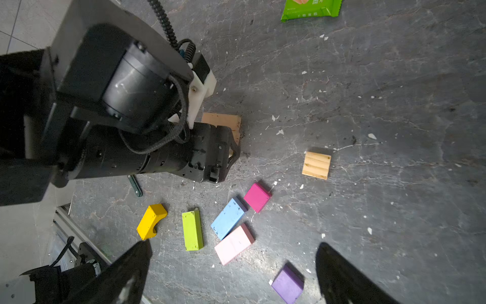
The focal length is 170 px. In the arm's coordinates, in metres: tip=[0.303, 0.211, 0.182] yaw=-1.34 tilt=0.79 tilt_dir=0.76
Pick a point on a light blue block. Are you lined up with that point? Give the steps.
Light blue block: at (233, 211)
Going straight down, the gripper lands at: (285, 210)
Offset right in the picture ≈ -0.076 m
Offset up in the picture ≈ -0.004 m
Picture right, in the arm's axes = (cos(yaw), sin(yaw)) = (cos(-1.34), sin(-1.34)) = (0.229, -0.973)
Picture up, in the arm's axes = (-sin(yaw), cos(yaw)) = (0.973, 0.229)
Move = offset right * picture right + offset up * picture up = -0.076 * (0.229, -0.973) + (-0.004) * (0.973, 0.229) = (-0.021, 0.073) m
Goal = tip + move = (0.303, 0.211) + (-0.021, 0.073) = (0.282, 0.284) m
Distance to move = sqrt((-0.021)^2 + 0.073^2) = 0.076 m
Lined up (within 0.02 m)? 0.076 >= 0.02, so no
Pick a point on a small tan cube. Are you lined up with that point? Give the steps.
Small tan cube: at (316, 162)
Going straight down, the gripper lands at: (285, 210)
Offset right in the picture ≈ 0.046 m
Offset up in the picture ≈ 0.060 m
Picture right, in the arm's axes = (cos(yaw), sin(yaw)) = (cos(-1.34), sin(-1.34)) = (0.229, -0.973)
Picture up, in the arm's axes = (-sin(yaw), cos(yaw)) = (0.973, 0.229)
Move = offset right * picture right + offset up * picture up = 0.046 * (0.229, -0.973) + 0.060 * (0.973, 0.229) = (0.069, -0.031) m
Goal = tip + move = (0.303, 0.211) + (0.069, -0.031) = (0.372, 0.180) m
Distance to move = sqrt(0.069^2 + (-0.031)^2) = 0.076 m
Lined up (within 0.02 m)? 0.076 >= 0.02, so no
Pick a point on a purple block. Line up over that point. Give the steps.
Purple block: at (287, 284)
Going straight down, the gripper lands at: (285, 210)
Offset right in the picture ≈ 0.000 m
Offset up in the picture ≈ -0.083 m
Picture right, in the arm's axes = (cos(yaw), sin(yaw)) = (cos(-1.34), sin(-1.34)) = (0.229, -0.973)
Picture up, in the arm's axes = (-sin(yaw), cos(yaw)) = (0.973, 0.229)
Move = offset right * picture right + offset up * picture up = 0.000 * (0.229, -0.973) + (-0.083) * (0.973, 0.229) = (-0.081, -0.019) m
Goal = tip + move = (0.303, 0.211) + (-0.081, -0.019) = (0.222, 0.192) m
Distance to move = sqrt((-0.081)^2 + (-0.019)^2) = 0.083 m
Lined up before moving (within 0.02 m)? 0.083 >= 0.02, so no
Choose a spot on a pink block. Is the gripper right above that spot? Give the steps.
Pink block: at (238, 240)
Going straight down, the gripper lands at: (285, 210)
Offset right in the picture ≈ -0.068 m
Offset up in the picture ≈ -0.041 m
Picture right, in the arm's axes = (cos(yaw), sin(yaw)) = (cos(-1.34), sin(-1.34)) = (0.229, -0.973)
Picture up, in the arm's axes = (-sin(yaw), cos(yaw)) = (0.973, 0.229)
Move = offset right * picture right + offset up * picture up = -0.068 * (0.229, -0.973) + (-0.041) * (0.973, 0.229) = (-0.055, 0.057) m
Goal = tip + move = (0.303, 0.211) + (-0.055, 0.057) = (0.248, 0.268) m
Distance to move = sqrt((-0.055)^2 + 0.057^2) = 0.079 m
Lined up (within 0.02 m)? 0.079 >= 0.02, so no
